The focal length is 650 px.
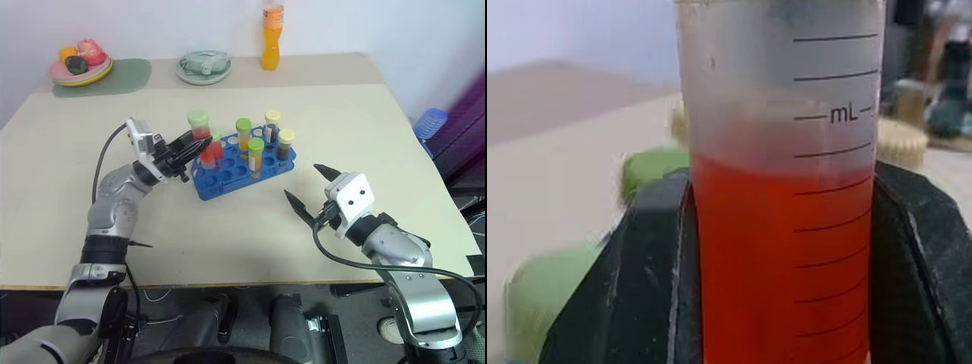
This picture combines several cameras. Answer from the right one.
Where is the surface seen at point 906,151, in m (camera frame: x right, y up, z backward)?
(0.064, 0.011, -0.235)

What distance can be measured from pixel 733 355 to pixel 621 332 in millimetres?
28

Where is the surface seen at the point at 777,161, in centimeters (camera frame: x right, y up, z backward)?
(0.6, 0.3, -7.8)

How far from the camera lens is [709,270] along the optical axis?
0.285 feet

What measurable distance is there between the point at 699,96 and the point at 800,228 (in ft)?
0.07

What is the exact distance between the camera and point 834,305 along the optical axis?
0.08m

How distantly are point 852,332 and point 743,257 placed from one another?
0.058ft

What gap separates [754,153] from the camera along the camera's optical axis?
0.257 feet

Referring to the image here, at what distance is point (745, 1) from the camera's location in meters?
0.07

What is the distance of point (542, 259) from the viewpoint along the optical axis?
133 millimetres

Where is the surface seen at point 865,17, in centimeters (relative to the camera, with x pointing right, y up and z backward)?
(1.6, 2.0, -7.6)

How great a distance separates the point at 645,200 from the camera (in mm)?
84

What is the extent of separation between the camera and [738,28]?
0.07 m

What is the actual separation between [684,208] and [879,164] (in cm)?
2.9

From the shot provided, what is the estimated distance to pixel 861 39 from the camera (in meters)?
0.08

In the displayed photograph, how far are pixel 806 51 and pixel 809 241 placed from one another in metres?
0.02

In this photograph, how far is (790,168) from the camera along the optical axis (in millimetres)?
78

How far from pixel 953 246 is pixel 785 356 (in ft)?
0.09
